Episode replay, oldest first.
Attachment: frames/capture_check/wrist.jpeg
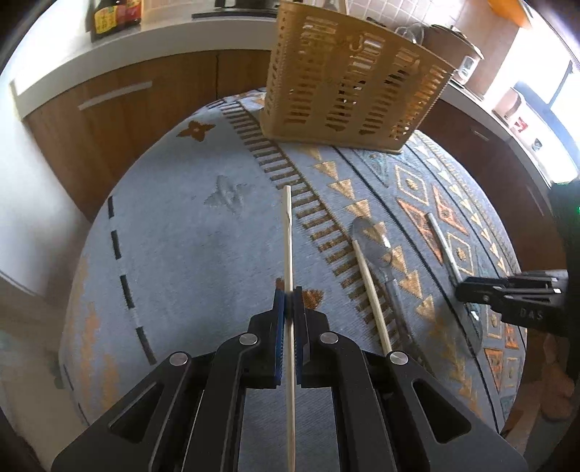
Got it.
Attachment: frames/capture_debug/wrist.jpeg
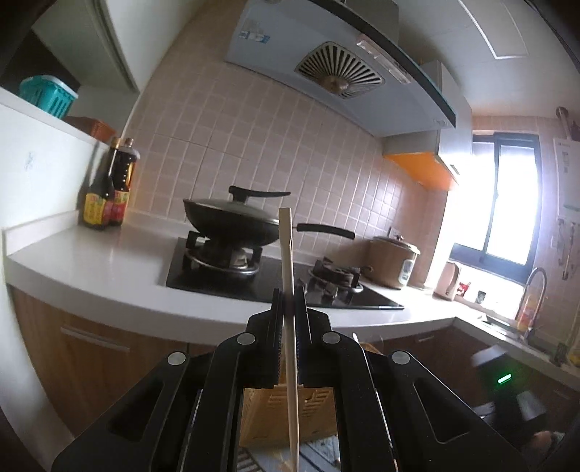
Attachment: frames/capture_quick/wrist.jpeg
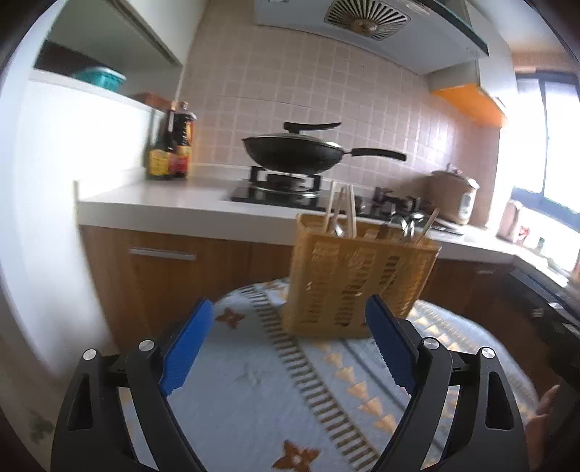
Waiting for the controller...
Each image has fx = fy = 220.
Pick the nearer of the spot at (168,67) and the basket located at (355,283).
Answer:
basket located at (355,283)
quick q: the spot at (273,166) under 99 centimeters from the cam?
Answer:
Yes.
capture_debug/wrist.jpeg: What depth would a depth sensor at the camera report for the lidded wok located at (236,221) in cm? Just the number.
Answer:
49.3
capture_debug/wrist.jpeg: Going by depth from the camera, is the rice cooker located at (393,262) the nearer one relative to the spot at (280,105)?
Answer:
No.
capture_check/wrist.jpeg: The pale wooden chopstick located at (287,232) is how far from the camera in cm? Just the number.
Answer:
14.5
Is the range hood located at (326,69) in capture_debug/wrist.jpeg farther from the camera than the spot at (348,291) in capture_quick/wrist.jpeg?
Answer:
Yes.
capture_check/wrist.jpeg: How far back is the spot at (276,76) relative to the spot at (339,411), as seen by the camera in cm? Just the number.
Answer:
10.9
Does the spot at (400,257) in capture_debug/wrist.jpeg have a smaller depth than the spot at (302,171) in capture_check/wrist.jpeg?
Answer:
No.
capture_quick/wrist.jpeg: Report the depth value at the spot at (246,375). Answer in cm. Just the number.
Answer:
20.4
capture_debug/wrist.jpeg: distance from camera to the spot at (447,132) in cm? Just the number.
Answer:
82.3
